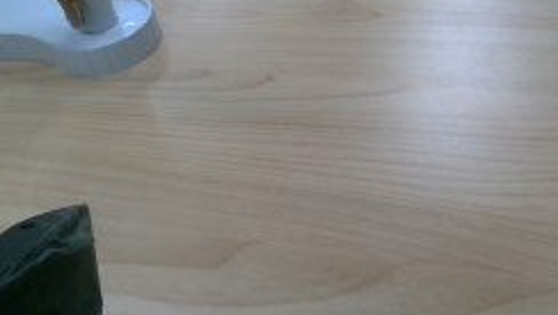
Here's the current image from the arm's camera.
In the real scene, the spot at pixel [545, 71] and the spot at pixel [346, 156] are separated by 10.8cm, point to point.
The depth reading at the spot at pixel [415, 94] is 22.6cm.
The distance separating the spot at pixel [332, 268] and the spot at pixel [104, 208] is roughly 9.3cm.
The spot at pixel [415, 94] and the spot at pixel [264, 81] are 7.2cm apart.
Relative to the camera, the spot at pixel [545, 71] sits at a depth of 23.0cm.
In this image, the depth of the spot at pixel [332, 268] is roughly 16.6cm.
